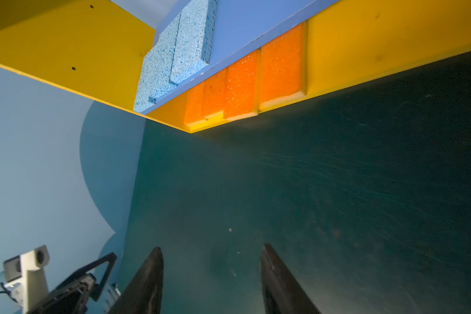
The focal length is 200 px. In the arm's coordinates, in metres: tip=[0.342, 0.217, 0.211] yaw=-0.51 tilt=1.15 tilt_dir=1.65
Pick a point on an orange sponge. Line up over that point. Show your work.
Orange sponge: pixel (242, 107)
Where the gripper would land: (350, 241)
Error right in the image ≈ -0.106 m
Error up in the image ≈ 0.200 m
Image right, in the arm's axes = (cos(yaw), sin(yaw)) = (cos(-0.51), sin(-0.51)) = (0.873, -0.488)
Image up, in the arm's axes = (-sin(yaw), cos(yaw)) = (0.488, 0.873)
Move = error right * image right + error up * image up = -0.106 * (0.873, -0.488) + 0.200 * (0.488, 0.873) = (0.005, 0.226) m
Target = tip + move = (0.342, 0.217) + (0.005, 0.226) = (0.347, 0.443) m
Distance to move = sqrt(0.005^2 + 0.226^2) = 0.226 m
Lined up before moving (within 0.02 m)? 0.226 >= 0.02, so no
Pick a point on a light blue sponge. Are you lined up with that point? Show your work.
Light blue sponge: pixel (154, 85)
Where the gripper would land: (350, 241)
Error right in the image ≈ -0.194 m
Error up in the image ≈ 0.235 m
Image right, in the arm's axes = (cos(yaw), sin(yaw)) = (cos(-0.51), sin(-0.51)) = (0.873, -0.488)
Image up, in the arm's axes = (-sin(yaw), cos(yaw)) = (0.488, 0.873)
Move = error right * image right + error up * image up = -0.194 * (0.873, -0.488) + 0.235 * (0.488, 0.873) = (-0.055, 0.300) m
Target = tip + move = (0.342, 0.217) + (-0.055, 0.300) = (0.287, 0.517) m
Distance to move = sqrt((-0.055)^2 + 0.300^2) = 0.305 m
Lined up (within 0.02 m)? 0.305 >= 0.02, so no
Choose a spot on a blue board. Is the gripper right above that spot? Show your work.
Blue board: pixel (261, 9)
Where the gripper would land: (350, 241)
Error right in the image ≈ 0.014 m (as if seen from straight overhead; perspective puts the point's pixel left of the landing spot)
Error up in the image ≈ 0.207 m
Image right, in the arm's axes = (cos(yaw), sin(yaw)) = (cos(-0.51), sin(-0.51)) = (0.873, -0.488)
Image up, in the arm's axes = (-sin(yaw), cos(yaw)) = (0.488, 0.873)
Move = error right * image right + error up * image up = 0.014 * (0.873, -0.488) + 0.207 * (0.488, 0.873) = (0.113, 0.174) m
Target = tip + move = (0.342, 0.217) + (0.113, 0.174) = (0.455, 0.391) m
Distance to move = sqrt(0.113^2 + 0.174^2) = 0.207 m
Lined up (within 0.02 m)? 0.207 >= 0.02, so no
